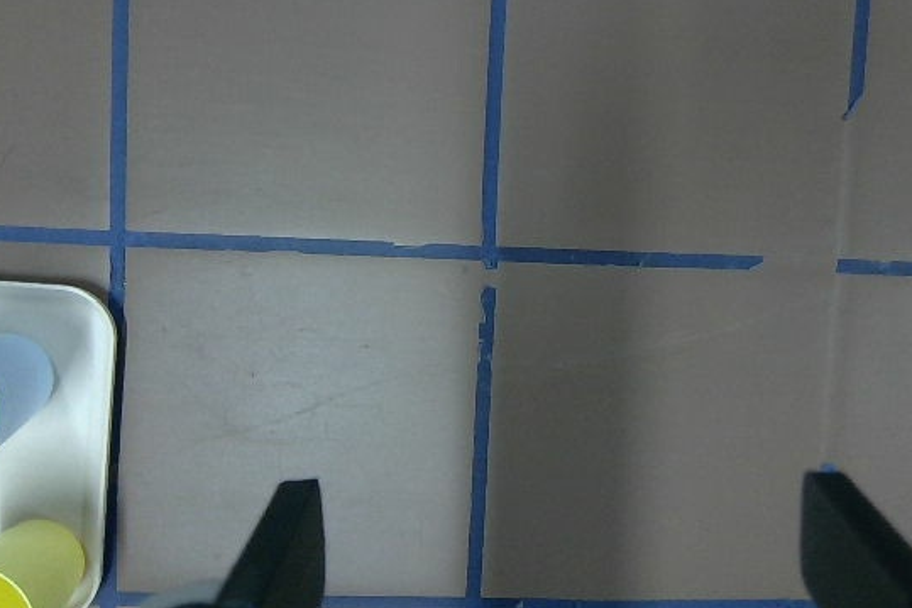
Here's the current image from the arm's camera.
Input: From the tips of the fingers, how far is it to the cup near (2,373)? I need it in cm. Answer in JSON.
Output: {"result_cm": 41}
